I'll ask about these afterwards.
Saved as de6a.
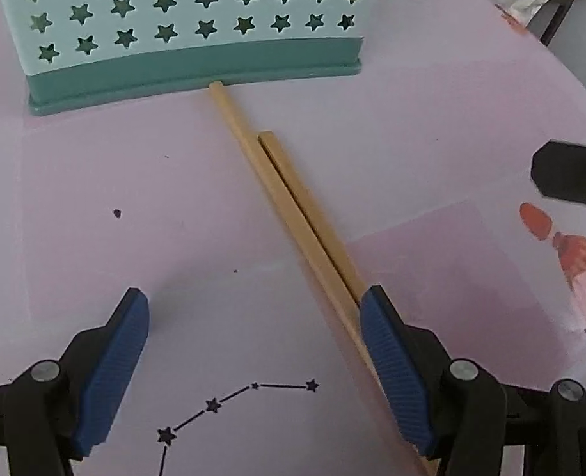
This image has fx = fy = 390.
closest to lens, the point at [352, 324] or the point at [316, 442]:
the point at [316, 442]
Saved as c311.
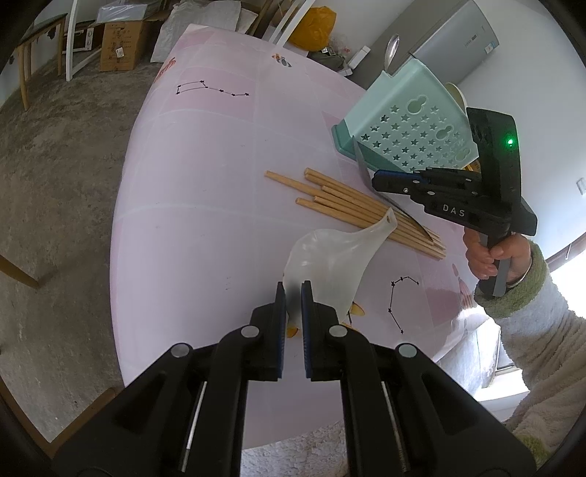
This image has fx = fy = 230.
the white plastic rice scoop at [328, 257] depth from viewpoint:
15.2 cm
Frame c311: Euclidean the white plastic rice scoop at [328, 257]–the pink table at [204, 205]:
8.9 cm
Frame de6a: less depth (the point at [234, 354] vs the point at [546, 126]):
the point at [234, 354]
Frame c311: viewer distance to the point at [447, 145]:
22.4 cm
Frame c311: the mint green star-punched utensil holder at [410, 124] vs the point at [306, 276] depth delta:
6.6 cm
